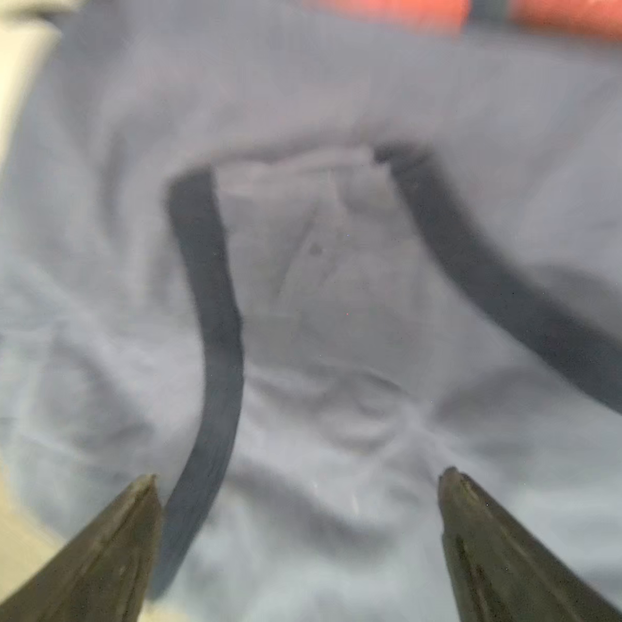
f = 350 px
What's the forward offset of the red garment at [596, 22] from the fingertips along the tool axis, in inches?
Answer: About 3.6 inches along the axis.
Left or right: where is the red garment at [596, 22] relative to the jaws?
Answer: From what I can see, right.
